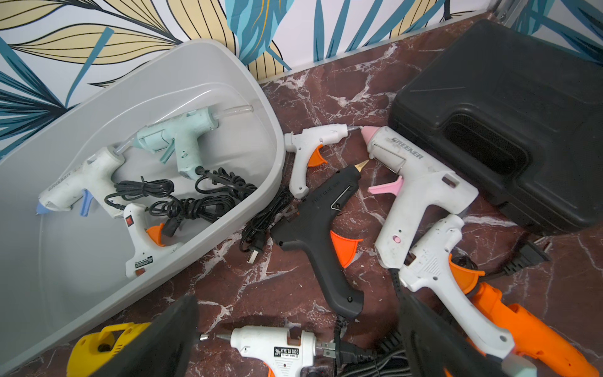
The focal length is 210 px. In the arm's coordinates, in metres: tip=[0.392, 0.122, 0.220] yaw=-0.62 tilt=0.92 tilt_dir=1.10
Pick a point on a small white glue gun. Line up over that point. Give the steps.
Small white glue gun: pixel (304, 143)
Spot straight below the gripper: (324, 298)
Error right in the image ≈ -0.021 m
Error up in the image ≈ 0.204 m
Image right, in the arm's axes = (cos(yaw), sin(yaw)) = (cos(-0.62), sin(-0.62)) = (0.814, -0.581)
Image up, in the arm's axes = (-sin(yaw), cos(yaw)) = (0.581, 0.814)
Move = error right × image right + error up × image up = -0.021 × (0.814, -0.581) + 0.204 × (0.581, 0.814) = (0.101, 0.178) m
New position = tip + move = (0.392, 0.122) + (0.101, 0.178) = (0.493, 0.300) m
Length of the move = √(0.101² + 0.178²) = 0.205 m
Lined up before the move (within 0.02 m)? 0.205 ≥ 0.02, so no
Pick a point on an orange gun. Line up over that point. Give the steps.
Orange gun: pixel (539, 343)
Spot straight below the gripper: (324, 298)
Error right in the image ≈ 0.208 m
Error up in the image ≈ -0.035 m
Image right, in the arm's axes = (cos(yaw), sin(yaw)) = (cos(-0.62), sin(-0.62)) = (0.814, -0.581)
Image up, in the arm's axes = (-sin(yaw), cos(yaw)) = (0.581, 0.814)
Move = error right × image right + error up × image up = 0.208 × (0.814, -0.581) + (-0.035) × (0.581, 0.814) = (0.149, -0.149) m
New position = tip + move = (0.392, 0.122) + (0.149, -0.149) = (0.541, -0.027) m
Length of the move = √(0.149² + (-0.149)²) = 0.211 m
Lined up before the move (within 0.02 m)? 0.211 ≥ 0.02, so no
